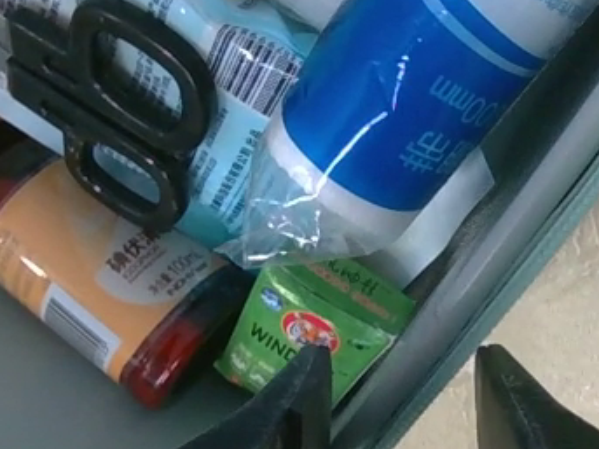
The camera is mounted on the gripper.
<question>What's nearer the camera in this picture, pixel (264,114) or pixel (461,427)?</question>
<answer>pixel (264,114)</answer>
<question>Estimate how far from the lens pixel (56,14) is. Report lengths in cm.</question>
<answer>approx. 17cm</answer>
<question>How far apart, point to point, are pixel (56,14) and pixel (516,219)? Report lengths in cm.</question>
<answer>approx. 11cm</answer>
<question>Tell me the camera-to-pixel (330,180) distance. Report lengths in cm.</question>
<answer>approx. 12cm</answer>
